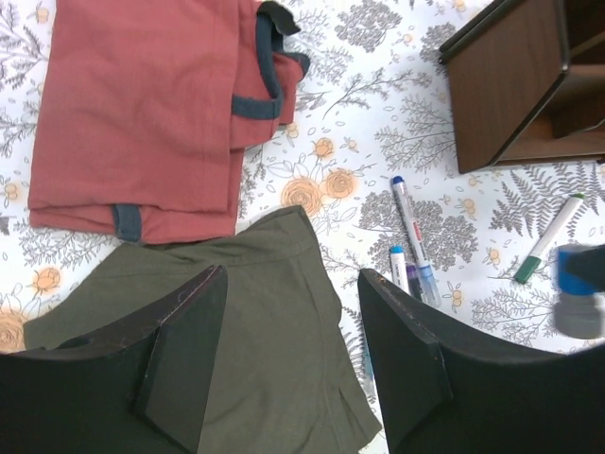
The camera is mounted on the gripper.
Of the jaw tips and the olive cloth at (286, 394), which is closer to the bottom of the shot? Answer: The olive cloth at (286, 394) is nearer the bottom of the shot than the jaw tips.
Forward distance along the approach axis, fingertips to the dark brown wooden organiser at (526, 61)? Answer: 21.0 centimetres along the approach axis.
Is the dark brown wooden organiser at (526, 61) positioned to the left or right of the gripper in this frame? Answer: Easy: right.
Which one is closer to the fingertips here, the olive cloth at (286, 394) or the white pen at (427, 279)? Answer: Closest is the olive cloth.
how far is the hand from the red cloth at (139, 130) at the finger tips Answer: Roughly 22.8 centimetres.
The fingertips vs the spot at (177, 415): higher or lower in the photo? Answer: The fingertips are higher in the photo.
